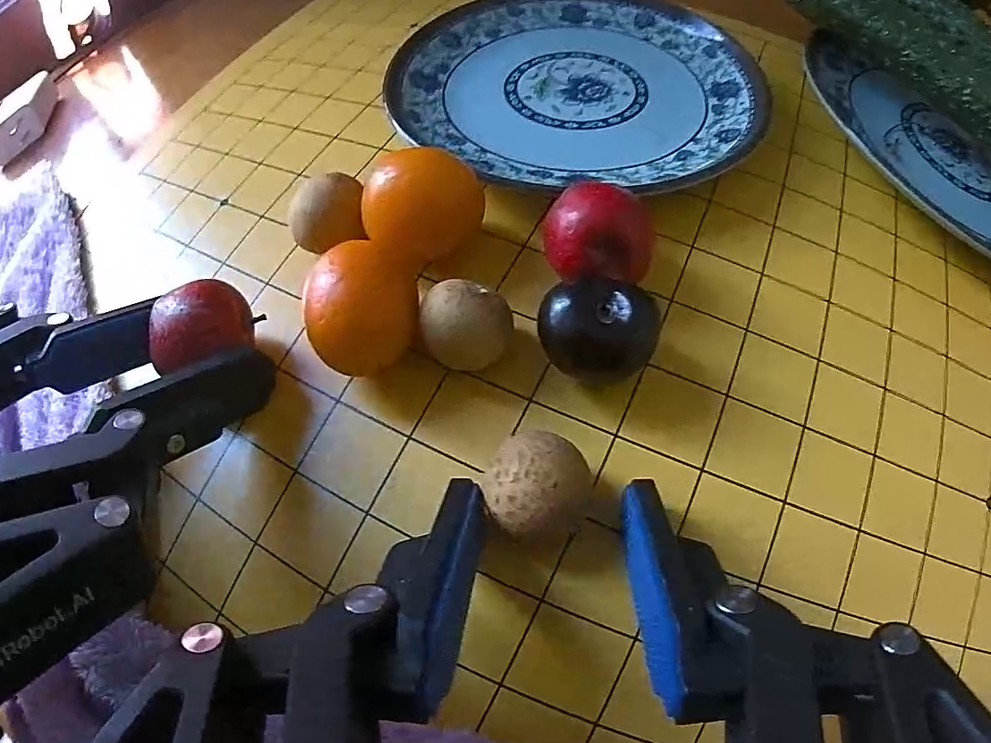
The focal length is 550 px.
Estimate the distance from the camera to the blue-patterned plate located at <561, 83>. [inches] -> Seen from the camera, the blue-patterned plate located at <561, 83> lies at a depth of 7.9 in.
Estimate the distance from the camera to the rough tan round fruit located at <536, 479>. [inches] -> Seen from the camera, the rough tan round fruit located at <536, 479> lies at a depth of 4.3 in.
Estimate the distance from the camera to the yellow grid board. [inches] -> Seen from the camera, the yellow grid board lies at a depth of 5.7 in.
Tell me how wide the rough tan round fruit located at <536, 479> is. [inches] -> The real width of the rough tan round fruit located at <536, 479> is roughly 0.9 in.
